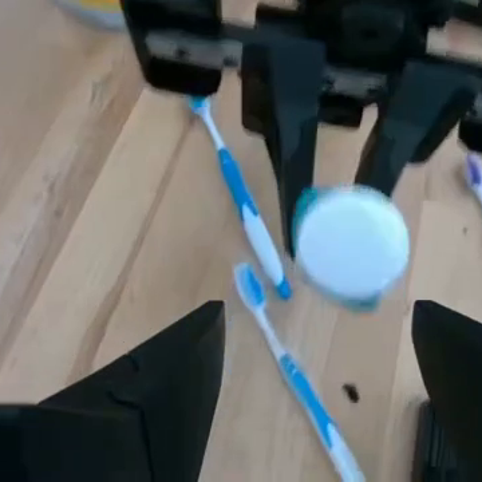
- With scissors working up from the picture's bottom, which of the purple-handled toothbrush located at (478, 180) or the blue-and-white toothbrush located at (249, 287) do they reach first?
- The blue-and-white toothbrush.
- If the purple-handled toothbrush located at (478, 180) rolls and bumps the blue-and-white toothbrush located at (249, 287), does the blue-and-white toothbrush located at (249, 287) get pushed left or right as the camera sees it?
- Left.
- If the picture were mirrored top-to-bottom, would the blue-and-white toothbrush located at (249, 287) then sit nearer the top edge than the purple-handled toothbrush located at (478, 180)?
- Yes.
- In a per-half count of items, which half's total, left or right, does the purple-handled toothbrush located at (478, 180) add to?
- Right.
